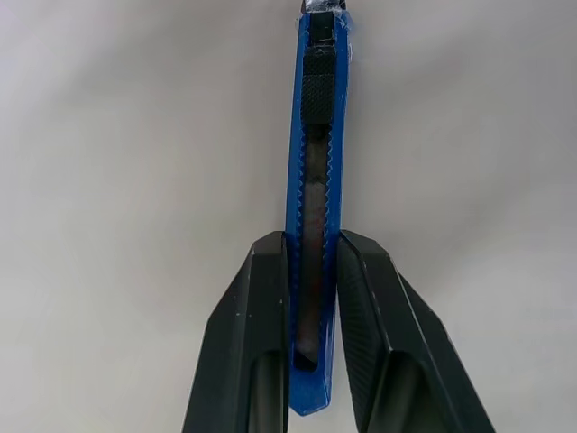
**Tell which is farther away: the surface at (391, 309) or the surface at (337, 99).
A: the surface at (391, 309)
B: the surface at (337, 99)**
B

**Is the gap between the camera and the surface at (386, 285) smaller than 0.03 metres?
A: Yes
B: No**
B

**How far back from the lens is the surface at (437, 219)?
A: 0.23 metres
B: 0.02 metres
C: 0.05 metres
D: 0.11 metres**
D

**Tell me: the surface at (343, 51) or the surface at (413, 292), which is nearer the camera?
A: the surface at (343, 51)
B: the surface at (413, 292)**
B

